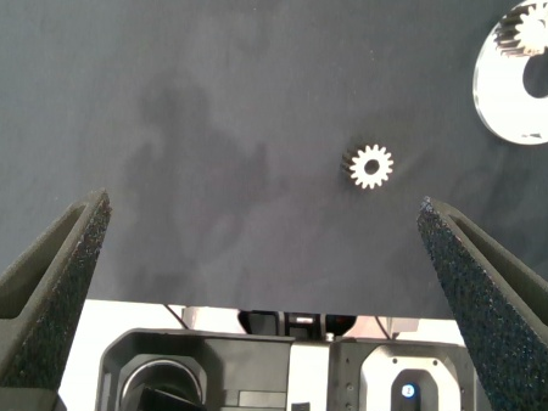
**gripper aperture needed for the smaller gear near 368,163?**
From the image, the width of the smaller gear near 368,163 is estimated at 0.044 m.

